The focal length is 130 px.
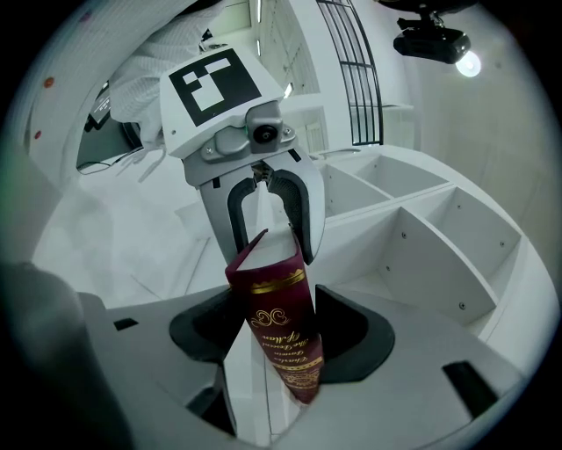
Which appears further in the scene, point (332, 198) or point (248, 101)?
point (332, 198)

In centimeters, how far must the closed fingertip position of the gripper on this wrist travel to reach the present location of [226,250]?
4.9

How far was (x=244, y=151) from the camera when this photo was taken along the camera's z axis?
0.10 metres

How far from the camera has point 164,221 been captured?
535 mm

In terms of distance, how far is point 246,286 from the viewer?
82mm

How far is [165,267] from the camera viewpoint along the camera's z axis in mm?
469

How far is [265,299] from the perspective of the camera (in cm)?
8.0

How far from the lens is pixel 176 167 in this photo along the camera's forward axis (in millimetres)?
690

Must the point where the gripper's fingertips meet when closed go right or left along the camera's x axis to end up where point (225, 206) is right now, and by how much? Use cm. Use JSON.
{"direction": "left", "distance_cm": 4.0}

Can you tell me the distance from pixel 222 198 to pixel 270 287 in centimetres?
7.9

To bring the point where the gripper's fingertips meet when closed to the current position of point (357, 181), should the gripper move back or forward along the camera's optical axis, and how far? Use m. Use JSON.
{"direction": "forward", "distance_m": 0.278}

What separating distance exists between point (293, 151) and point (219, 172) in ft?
0.22

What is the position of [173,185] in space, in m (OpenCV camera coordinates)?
(-0.635, -0.220, 0.640)

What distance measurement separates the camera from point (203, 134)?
77 mm

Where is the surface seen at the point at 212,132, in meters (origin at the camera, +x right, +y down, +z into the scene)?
(-0.051, -0.067, 0.080)

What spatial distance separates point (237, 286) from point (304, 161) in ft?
0.38

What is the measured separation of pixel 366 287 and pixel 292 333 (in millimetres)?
368

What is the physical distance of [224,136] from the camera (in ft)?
0.29

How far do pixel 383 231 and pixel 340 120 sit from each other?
2.41m

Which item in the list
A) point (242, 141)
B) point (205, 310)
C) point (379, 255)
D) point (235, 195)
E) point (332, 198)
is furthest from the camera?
point (332, 198)

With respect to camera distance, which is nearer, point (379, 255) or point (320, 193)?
point (320, 193)

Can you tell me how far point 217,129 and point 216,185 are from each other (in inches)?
1.77

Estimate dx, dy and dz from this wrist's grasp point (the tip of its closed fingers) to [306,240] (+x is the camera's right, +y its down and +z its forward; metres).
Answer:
(0.031, -0.036, 0.014)

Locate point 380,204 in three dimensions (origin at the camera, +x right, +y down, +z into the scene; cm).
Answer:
(22.1, -4.0, 25.3)

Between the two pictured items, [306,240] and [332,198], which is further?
[332,198]

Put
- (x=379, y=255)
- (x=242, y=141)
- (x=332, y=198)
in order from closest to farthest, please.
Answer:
(x=242, y=141), (x=379, y=255), (x=332, y=198)

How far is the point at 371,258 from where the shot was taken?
12.47 inches
